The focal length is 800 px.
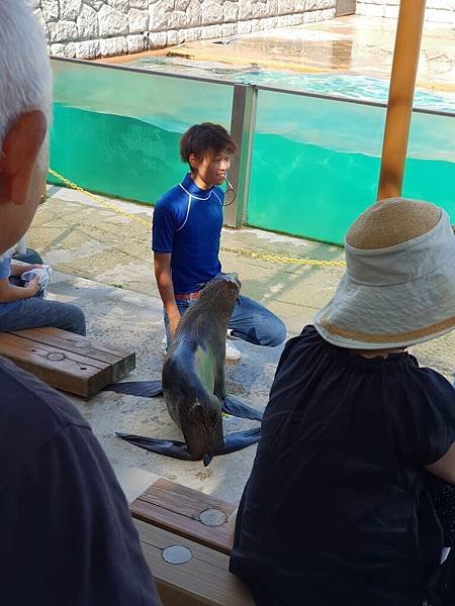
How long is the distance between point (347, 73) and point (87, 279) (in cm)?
993

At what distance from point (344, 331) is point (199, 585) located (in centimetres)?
77

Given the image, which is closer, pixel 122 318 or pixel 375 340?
pixel 375 340

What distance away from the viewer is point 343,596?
5.70ft

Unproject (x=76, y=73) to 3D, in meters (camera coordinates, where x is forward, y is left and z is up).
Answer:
(8.24, 1.55, 2.36)

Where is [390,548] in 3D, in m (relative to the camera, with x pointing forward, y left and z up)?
(1.71, -0.35, -0.52)

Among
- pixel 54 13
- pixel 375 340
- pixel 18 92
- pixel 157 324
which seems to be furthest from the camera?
pixel 54 13

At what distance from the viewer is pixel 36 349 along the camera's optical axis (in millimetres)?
3928

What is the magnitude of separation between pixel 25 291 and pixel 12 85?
3396 millimetres

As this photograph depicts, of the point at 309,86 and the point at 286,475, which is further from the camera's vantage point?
the point at 309,86

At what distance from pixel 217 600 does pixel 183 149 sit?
2.69 m

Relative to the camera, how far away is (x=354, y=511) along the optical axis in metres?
1.71

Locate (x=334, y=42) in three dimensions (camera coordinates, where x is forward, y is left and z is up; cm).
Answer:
(1781, -236, 576)

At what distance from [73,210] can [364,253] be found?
623cm

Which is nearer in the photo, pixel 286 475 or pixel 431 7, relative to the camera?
pixel 286 475

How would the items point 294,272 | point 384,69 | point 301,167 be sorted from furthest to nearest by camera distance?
1. point 384,69
2. point 301,167
3. point 294,272

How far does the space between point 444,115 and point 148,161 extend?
3.14m

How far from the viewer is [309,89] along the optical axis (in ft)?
42.8

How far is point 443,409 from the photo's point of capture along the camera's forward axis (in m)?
1.65

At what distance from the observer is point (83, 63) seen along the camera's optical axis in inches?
319

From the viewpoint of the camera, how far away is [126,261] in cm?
645

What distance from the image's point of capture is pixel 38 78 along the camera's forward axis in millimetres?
803

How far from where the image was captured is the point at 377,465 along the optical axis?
1.68 m
